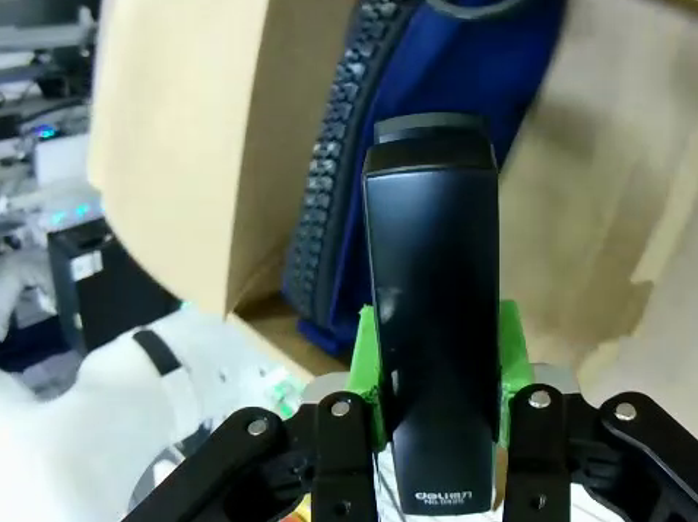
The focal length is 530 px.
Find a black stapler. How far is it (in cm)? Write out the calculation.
Pixel: (435, 225)
Edge pixels: (376, 315), (498, 313)
Span in pixels = sqrt((498 - 376)**2 + (315 - 313)**2) = 122 px
Real span ~ 2.6 cm
Distance from the camera = focal length * real span / span in pixels = 530 * 2.6 / 122 = 11.3 cm
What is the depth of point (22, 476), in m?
0.279
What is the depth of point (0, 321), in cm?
173.0
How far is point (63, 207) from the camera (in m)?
1.802
